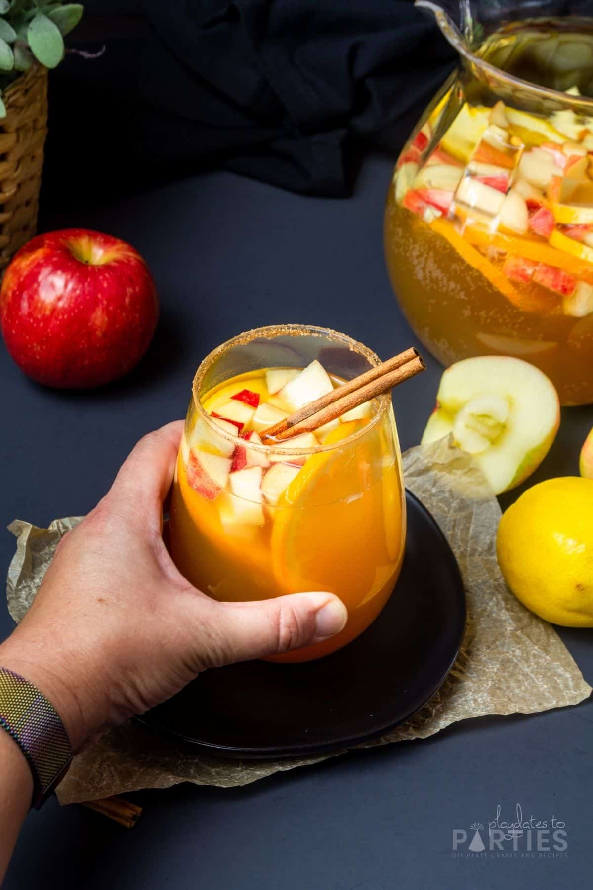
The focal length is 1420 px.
**How far should the jaws open to grab the glass of apple cider sangria @ 290,480? Answer in a sentence.**
I'd estimate 8.6 centimetres.

**How much distance lies between the black plate @ 338,676 and the orange slice in glass @ 324,520, point to point? Tell me briefly.**
Roughly 8.0 centimetres in a straight line.

**how long is the glass of apple cider sangria @ 290,480 actually, not in the image
Answer in a sentence.**
I'd guess 12.4 centimetres.

